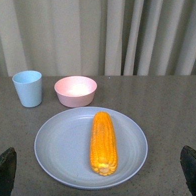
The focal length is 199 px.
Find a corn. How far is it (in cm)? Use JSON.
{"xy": [103, 142], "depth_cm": 36.3}
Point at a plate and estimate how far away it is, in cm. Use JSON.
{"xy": [63, 147], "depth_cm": 41.3}
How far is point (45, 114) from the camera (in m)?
0.523
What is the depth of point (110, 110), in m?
0.474
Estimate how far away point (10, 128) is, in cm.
47.5
